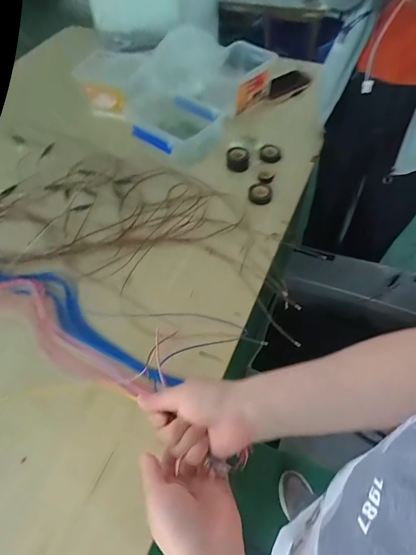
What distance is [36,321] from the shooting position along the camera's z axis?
2.106 ft

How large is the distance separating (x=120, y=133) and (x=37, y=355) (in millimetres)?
728

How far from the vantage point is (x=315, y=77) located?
3.435 ft

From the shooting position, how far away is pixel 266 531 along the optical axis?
0.945m

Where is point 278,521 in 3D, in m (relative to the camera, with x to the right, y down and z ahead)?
(0.204, 0.709, 0.963)

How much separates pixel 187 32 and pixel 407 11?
0.684 meters

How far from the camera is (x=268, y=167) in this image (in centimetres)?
90.2

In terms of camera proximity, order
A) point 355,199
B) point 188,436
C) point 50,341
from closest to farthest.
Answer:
point 188,436
point 50,341
point 355,199

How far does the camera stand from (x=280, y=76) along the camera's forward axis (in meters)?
1.043

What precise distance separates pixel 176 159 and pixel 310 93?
0.483 metres

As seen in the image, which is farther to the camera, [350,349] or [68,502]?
[68,502]

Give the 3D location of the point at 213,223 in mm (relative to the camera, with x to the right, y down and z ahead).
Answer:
(14, -125, 763)

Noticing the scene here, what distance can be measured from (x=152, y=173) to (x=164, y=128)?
0.202 metres

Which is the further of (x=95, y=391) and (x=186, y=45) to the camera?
(x=186, y=45)

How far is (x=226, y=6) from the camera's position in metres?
1.565

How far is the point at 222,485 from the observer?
0.310 m

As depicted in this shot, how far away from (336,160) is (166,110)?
500 mm

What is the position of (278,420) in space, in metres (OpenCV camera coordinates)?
(0.066, 0.134, 0.309)

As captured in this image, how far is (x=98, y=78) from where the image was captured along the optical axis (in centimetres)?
96.3

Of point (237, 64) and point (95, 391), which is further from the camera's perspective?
point (237, 64)

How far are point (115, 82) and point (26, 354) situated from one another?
0.802 metres

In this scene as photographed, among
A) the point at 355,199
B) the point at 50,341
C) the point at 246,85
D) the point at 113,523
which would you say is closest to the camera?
the point at 113,523

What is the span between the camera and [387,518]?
183 millimetres
